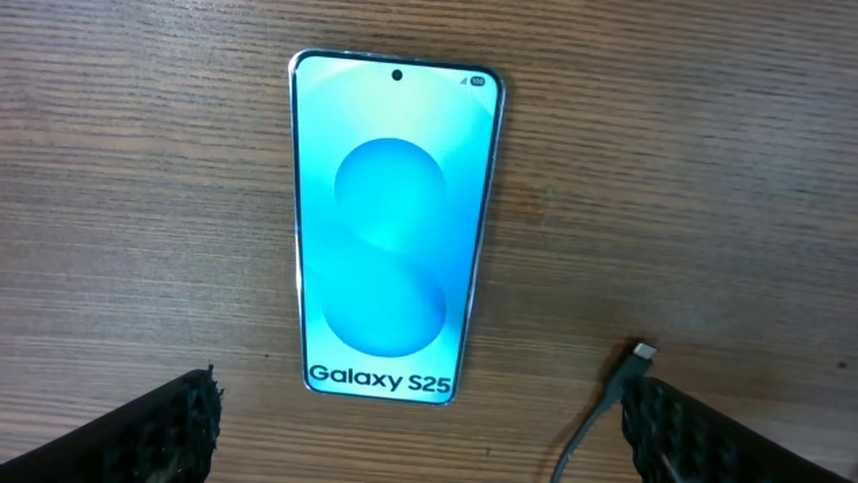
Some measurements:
Determine the lateral and vertical displacement of the end effector required to align it with the phone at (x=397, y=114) in the gripper's frame. Answer in inches.

Left by 0.4 in, up by 1.8 in

Robot, how far forward along the gripper's axis is the phone from your fingertips? Answer in inches.

3.1 in

